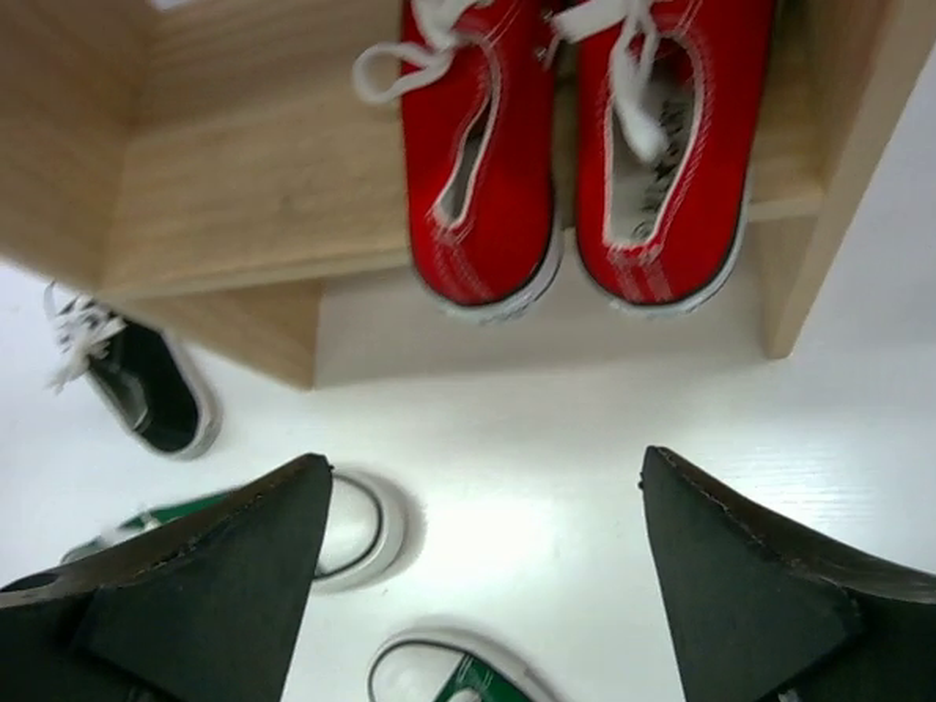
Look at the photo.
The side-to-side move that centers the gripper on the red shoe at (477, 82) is 0.005 m left.
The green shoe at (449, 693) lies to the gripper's left.
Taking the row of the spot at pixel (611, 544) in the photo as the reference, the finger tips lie above it.
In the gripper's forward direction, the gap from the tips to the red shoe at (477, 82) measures 0.167 m.
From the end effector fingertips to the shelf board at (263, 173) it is 0.256 m.
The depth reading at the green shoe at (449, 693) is 0.398 m.
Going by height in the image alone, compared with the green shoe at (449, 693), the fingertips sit higher.
